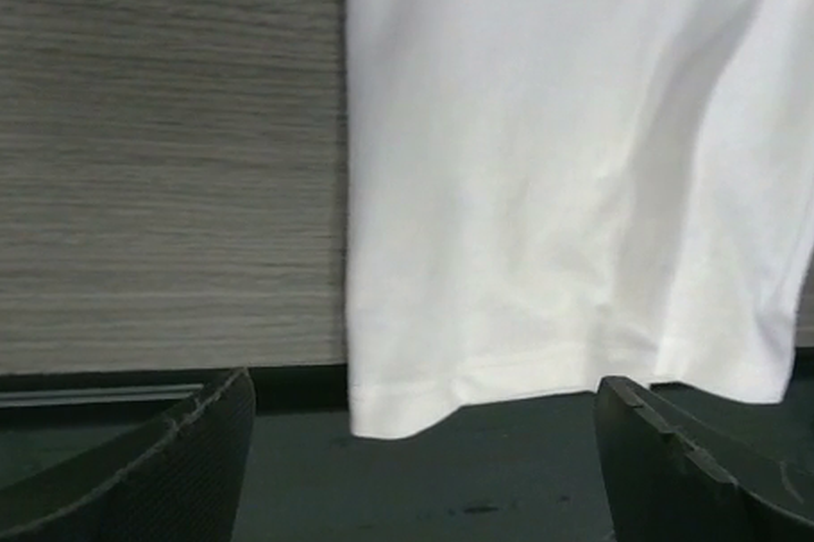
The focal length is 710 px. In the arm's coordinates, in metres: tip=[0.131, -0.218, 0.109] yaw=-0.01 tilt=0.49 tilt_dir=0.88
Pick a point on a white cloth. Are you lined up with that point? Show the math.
White cloth: at (616, 76)
Going straight down, the gripper lands at: (336, 226)
Error right in the picture ≈ 0.096 m
Error up in the picture ≈ 0.043 m
Picture right, in the arm's axes = (cos(yaw), sin(yaw)) = (cos(-0.01), sin(-0.01)) = (1.000, -0.010)
Picture up, in the arm's axes = (-sin(yaw), cos(yaw)) = (0.010, 1.000)
Move = error right × picture right + error up × picture up = 0.096 × (1.000, -0.010) + 0.043 × (0.010, 1.000) = (0.096, 0.042) m
Goal = tip + move = (0.131, -0.218) + (0.096, 0.042) = (0.227, -0.176) m
Distance to move = √(0.096² + 0.042²) = 0.105 m
Lined up (within 0.02 m)? 0.105 ≥ 0.02, so no
